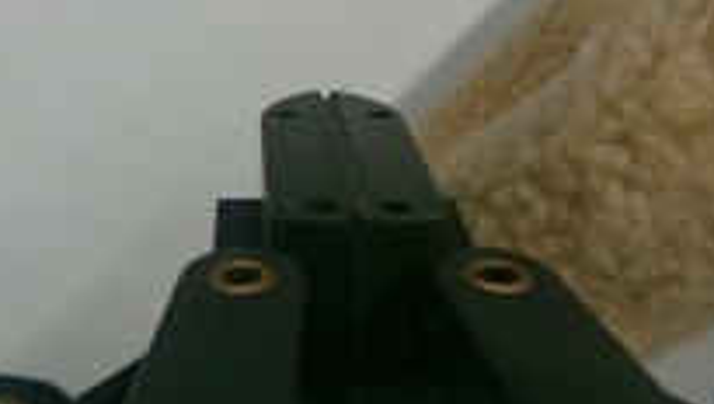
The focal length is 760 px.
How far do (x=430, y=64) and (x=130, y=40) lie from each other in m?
0.08

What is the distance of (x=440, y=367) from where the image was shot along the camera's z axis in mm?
84

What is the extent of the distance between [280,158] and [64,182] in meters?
0.09

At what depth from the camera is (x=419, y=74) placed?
0.21m

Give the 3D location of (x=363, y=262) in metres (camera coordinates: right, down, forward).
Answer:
(0.001, 0.007, 0.088)

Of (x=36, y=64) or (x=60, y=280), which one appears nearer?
(x=60, y=280)

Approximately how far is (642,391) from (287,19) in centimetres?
16.9

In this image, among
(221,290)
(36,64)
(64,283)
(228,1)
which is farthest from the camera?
(228,1)

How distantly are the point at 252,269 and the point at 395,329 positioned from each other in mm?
20

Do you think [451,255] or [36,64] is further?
[36,64]

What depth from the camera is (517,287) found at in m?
0.08

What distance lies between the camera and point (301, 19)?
21.4cm

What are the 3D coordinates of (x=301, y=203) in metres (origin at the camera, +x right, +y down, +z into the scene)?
(-0.007, 0.000, 0.090)

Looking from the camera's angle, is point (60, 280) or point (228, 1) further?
point (228, 1)

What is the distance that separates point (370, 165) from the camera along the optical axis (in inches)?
3.93

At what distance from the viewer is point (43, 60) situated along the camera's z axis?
0.18 meters

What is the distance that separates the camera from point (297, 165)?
99 mm

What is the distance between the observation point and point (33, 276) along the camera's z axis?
155 mm

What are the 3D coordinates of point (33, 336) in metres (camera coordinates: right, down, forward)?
(-0.066, 0.027, 0.148)

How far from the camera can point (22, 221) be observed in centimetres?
16.1

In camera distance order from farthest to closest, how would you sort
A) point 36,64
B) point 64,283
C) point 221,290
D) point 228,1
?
point 228,1
point 36,64
point 64,283
point 221,290
